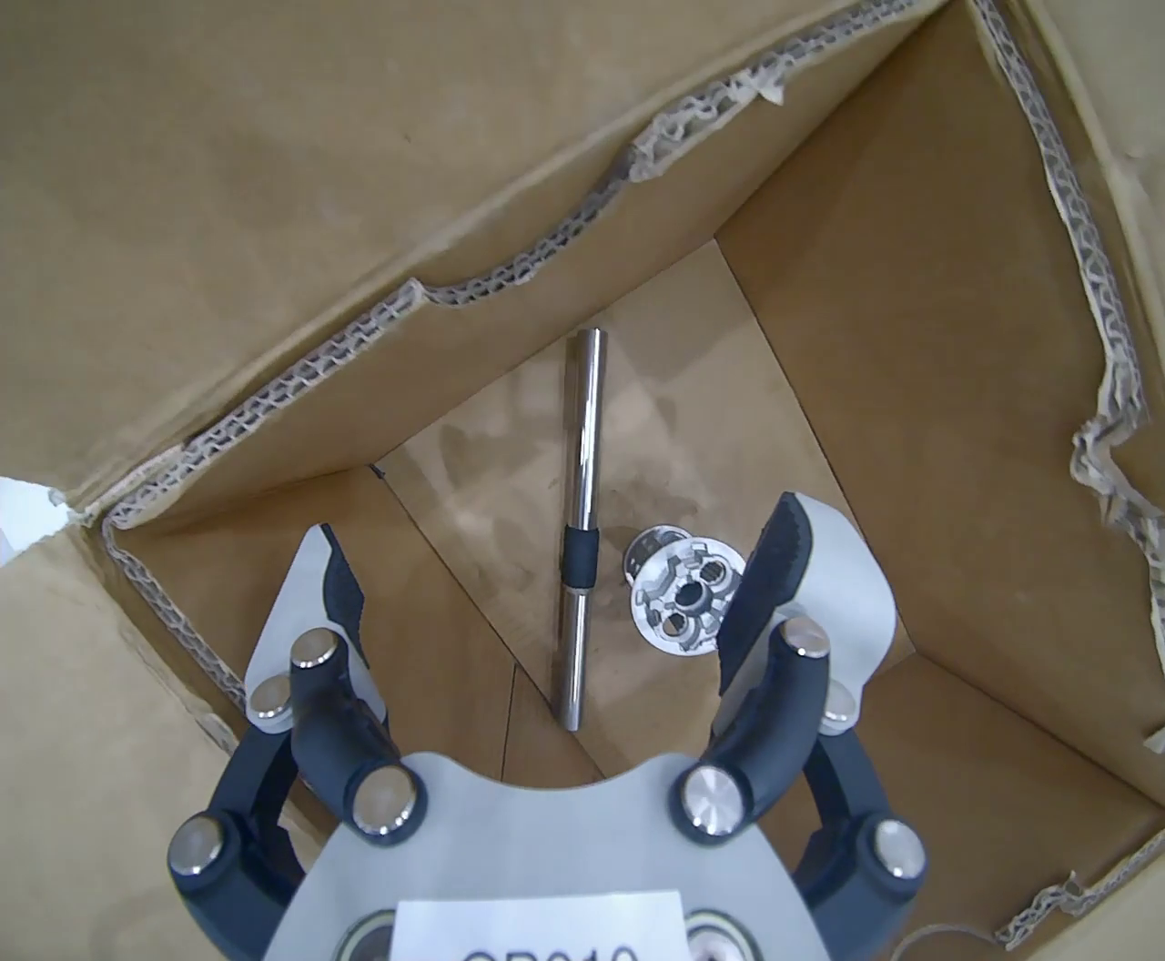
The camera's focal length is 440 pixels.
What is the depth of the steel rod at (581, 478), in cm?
27.3
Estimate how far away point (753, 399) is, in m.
0.279
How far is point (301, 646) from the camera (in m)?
0.084
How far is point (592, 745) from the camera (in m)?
0.307
